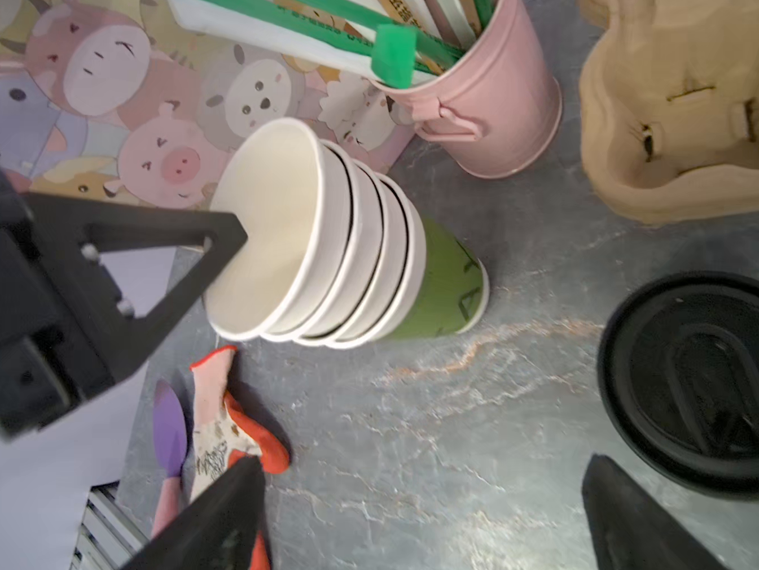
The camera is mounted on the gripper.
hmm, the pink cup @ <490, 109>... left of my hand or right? right
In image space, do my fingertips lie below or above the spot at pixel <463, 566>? In the photo, the fingertips are above the spot at pixel <463, 566>.
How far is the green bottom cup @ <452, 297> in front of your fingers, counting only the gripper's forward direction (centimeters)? It's 12.8cm.
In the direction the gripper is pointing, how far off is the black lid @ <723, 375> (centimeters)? About 6.0cm, forward only.
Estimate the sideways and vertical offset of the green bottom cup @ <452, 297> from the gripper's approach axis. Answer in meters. It's 0.018m right and 0.028m down.
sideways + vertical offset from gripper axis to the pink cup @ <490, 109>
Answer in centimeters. It's 3.9cm right and 6.4cm up in the gripper's frame.
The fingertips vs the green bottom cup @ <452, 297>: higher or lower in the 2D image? In the 2D image, the fingertips appear lower than the green bottom cup @ <452, 297>.
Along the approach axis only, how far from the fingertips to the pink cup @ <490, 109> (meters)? Around 0.172m forward.
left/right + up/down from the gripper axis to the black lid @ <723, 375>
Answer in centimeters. Move 12.4cm right and 2.1cm down.
